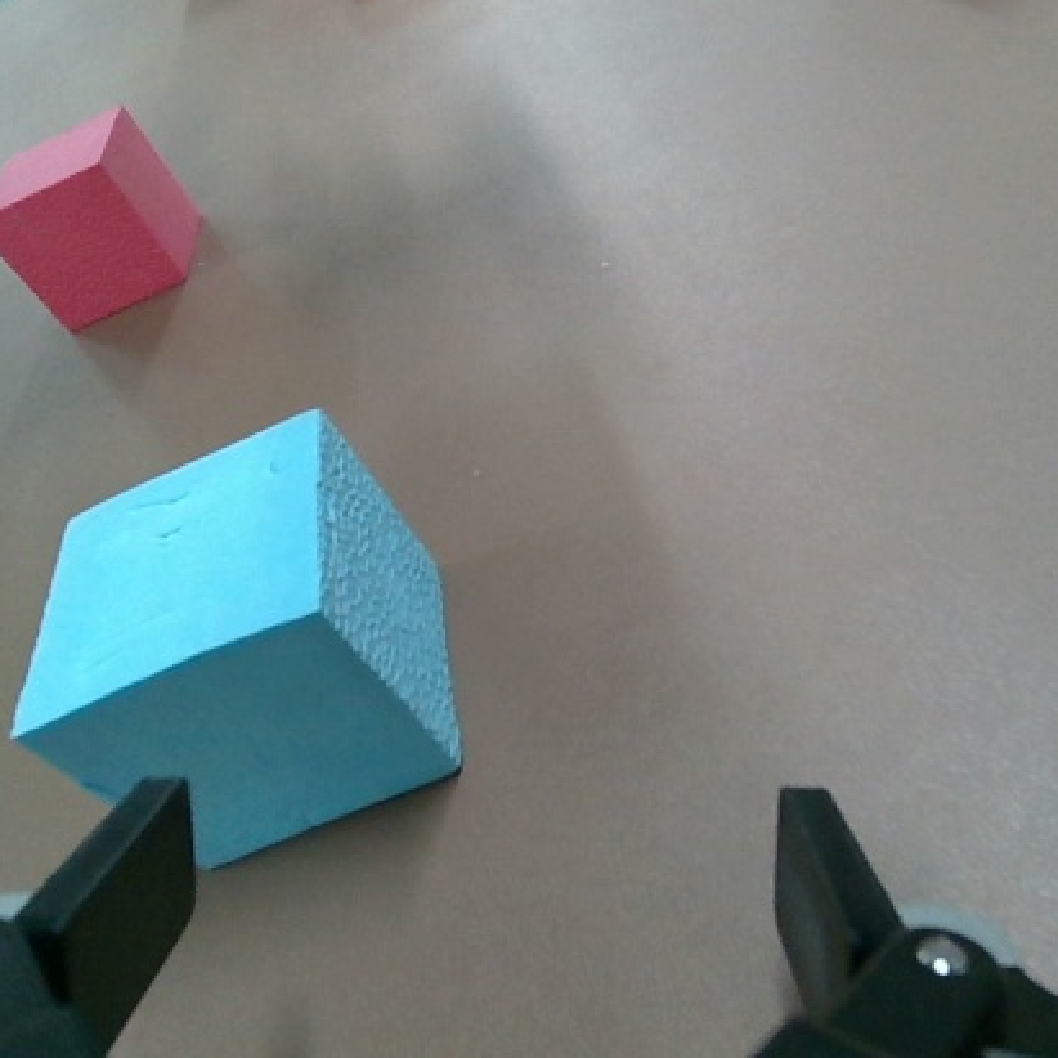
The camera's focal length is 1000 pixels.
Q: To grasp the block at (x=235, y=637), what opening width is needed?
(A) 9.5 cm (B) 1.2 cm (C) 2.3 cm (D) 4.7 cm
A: A
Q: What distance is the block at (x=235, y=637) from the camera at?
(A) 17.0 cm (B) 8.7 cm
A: A
